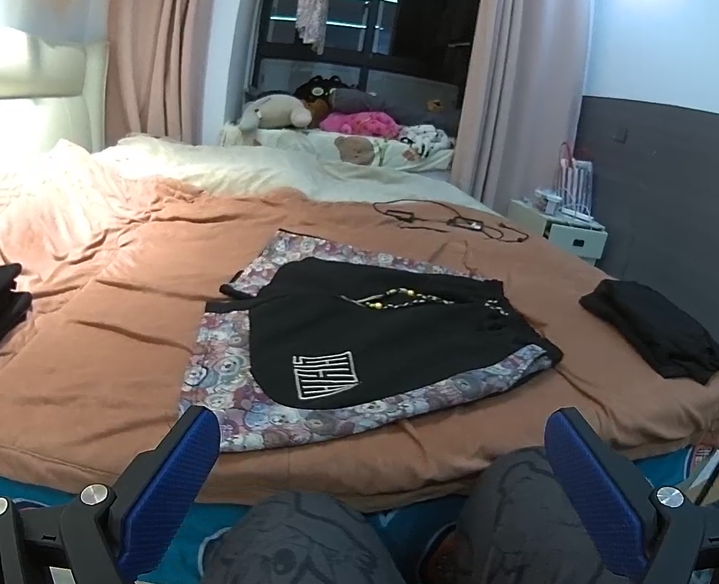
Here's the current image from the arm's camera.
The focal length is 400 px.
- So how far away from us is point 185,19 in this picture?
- 145.6 cm.
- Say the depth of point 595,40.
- 173.1 cm.
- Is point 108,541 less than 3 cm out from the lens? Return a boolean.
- False
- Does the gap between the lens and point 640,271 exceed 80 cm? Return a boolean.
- True
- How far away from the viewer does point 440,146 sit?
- 199.8 cm.
